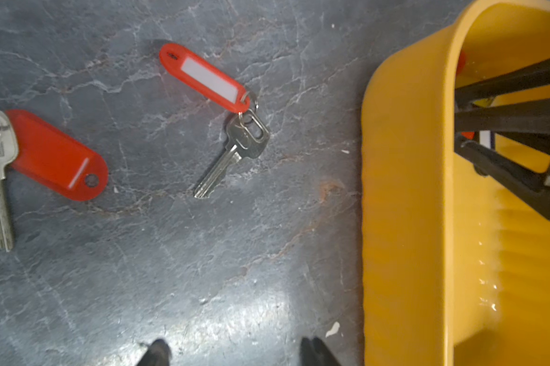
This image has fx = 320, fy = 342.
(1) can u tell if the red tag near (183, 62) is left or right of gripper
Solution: left
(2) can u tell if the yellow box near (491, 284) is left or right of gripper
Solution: right
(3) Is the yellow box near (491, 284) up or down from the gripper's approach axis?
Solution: down
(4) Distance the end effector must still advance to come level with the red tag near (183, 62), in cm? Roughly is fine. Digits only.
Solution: 9
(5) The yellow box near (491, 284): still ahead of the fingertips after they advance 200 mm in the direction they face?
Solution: no
